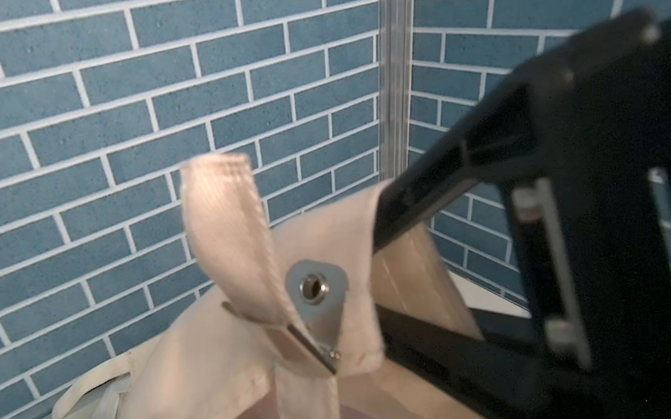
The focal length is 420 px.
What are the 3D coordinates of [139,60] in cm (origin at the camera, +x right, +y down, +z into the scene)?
(-20.8, -14.6, 41.1)

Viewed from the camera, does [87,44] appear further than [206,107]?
No

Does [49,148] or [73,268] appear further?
[73,268]

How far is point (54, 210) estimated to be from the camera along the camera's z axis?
1.292 feet

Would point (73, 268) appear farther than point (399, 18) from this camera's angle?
No

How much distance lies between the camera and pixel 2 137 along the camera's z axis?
1.126ft

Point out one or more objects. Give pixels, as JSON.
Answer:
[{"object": "buckle", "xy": [315, 313]}, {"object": "strap", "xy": [223, 229]}]

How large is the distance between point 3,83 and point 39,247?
0.516 ft

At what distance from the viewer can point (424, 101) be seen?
64.0 cm

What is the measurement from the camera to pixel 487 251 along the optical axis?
64.5cm

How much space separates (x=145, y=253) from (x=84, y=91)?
0.192 m

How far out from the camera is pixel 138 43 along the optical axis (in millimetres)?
405

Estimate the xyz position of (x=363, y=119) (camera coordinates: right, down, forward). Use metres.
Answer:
(0.038, -0.129, 0.667)

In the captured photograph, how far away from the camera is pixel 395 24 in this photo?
604mm

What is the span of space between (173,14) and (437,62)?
14.04 inches

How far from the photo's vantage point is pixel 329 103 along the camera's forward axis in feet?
1.996

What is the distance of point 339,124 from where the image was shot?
2.078 ft

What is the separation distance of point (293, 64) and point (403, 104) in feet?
0.642
